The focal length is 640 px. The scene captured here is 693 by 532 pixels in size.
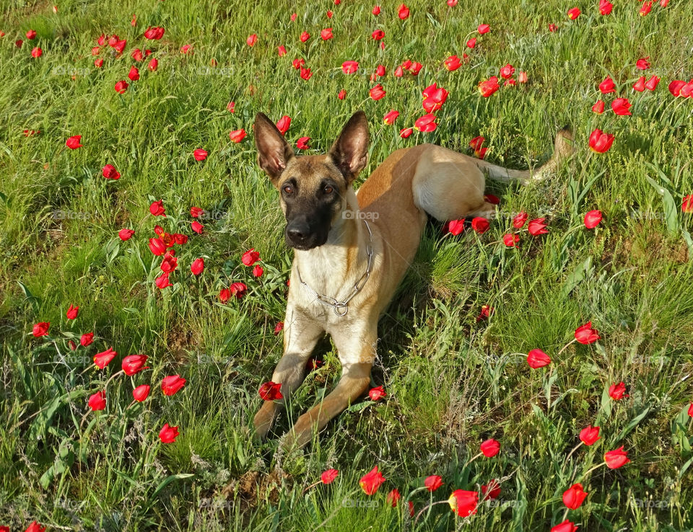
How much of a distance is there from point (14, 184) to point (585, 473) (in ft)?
13.5

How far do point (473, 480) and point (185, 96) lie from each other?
3.96 m

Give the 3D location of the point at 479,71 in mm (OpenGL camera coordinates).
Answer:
(1186, 1739, -5660)

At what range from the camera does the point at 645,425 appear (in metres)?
3.11

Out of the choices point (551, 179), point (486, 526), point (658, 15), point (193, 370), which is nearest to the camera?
point (486, 526)

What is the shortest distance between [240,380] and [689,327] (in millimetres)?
2465

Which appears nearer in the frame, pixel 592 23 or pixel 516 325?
pixel 516 325

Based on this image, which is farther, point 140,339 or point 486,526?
point 140,339

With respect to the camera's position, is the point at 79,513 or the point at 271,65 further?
the point at 271,65

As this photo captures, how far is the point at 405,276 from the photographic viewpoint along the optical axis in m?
4.29

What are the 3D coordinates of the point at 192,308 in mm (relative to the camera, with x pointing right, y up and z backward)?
(-917, -251, -3779)

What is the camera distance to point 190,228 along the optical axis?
4375 mm

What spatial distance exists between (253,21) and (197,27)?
0.58m

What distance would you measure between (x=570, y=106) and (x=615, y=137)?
1.92 ft

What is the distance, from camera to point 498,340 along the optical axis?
363 cm

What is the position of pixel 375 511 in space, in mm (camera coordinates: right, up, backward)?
(108, -928, -2400)

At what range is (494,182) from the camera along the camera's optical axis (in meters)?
4.86

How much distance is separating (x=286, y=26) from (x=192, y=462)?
190 inches

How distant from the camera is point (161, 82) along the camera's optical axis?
5.34m

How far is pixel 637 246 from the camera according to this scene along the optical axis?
3.92 meters

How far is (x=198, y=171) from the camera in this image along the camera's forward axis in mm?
4734

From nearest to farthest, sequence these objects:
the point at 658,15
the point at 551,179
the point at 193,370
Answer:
the point at 193,370
the point at 551,179
the point at 658,15

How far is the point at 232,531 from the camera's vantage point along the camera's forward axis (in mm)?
2529
